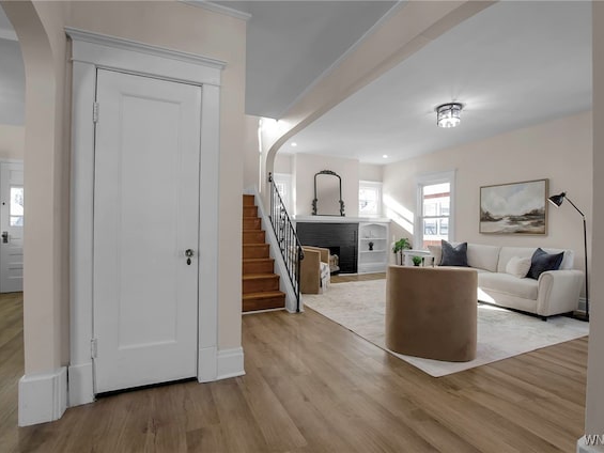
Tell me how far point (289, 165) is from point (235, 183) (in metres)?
5.28

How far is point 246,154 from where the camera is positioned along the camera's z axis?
6632 millimetres

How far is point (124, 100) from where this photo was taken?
2.06m

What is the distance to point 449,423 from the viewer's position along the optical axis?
5.86 ft

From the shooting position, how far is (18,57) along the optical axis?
307 centimetres

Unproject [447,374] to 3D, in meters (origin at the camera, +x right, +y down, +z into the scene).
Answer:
(1.11, 1.12, 2.39)

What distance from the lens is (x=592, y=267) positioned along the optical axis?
1.11 metres

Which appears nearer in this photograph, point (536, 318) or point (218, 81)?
point (218, 81)

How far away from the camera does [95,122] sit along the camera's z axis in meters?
1.99

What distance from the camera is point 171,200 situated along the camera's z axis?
2.17 m

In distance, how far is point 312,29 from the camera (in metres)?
2.63

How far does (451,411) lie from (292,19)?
9.80 ft

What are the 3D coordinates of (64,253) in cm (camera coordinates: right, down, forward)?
(-144, 16, 194)

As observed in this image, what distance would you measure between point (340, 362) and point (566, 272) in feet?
10.7

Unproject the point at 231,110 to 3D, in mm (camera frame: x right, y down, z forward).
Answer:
(-520, -859, 2346)

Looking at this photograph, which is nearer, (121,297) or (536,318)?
(121,297)

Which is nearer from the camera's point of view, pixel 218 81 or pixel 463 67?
pixel 218 81

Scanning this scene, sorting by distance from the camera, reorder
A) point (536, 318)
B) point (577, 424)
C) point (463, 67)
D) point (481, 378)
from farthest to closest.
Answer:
point (536, 318), point (463, 67), point (481, 378), point (577, 424)

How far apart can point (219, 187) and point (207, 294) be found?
2.53ft

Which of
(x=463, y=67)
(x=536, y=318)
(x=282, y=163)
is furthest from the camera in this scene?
(x=282, y=163)

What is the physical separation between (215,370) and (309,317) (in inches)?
67.8

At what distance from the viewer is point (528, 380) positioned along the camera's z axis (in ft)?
7.56

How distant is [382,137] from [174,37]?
4.32 metres
